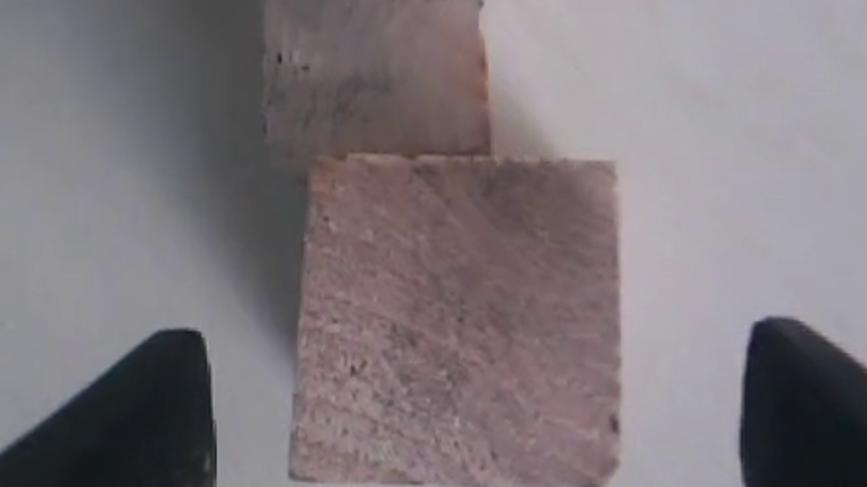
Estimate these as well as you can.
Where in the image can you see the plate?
plate not visible
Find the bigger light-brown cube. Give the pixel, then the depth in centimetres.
<460, 322>, 14.5 cm
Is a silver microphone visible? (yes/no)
no
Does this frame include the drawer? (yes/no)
no
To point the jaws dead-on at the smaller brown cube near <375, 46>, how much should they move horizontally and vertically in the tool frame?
1.6 cm left, then 2.9 cm up
